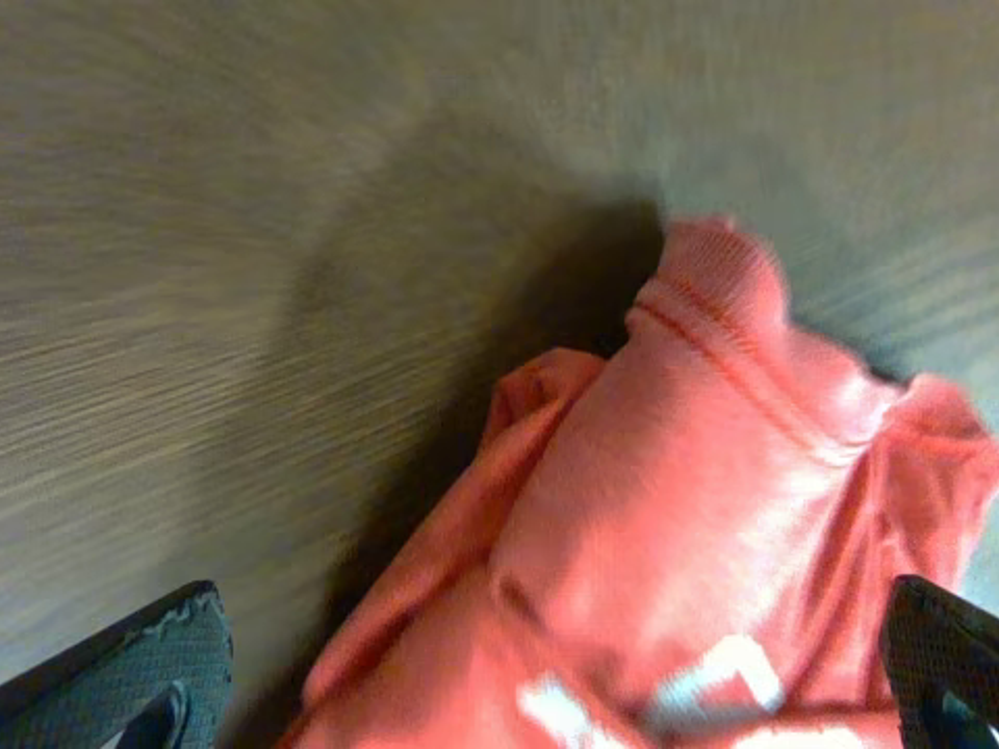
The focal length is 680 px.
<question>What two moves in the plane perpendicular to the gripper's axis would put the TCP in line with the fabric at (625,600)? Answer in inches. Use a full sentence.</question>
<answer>The sideways and vertical offset from the gripper's axis to the fabric at (625,600) is 0.5 in right and 1.0 in down.</answer>
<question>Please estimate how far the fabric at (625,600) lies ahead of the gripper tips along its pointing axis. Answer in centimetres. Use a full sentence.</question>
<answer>The approach depth from the fingertips to the fabric at (625,600) is about 2.8 cm.</answer>
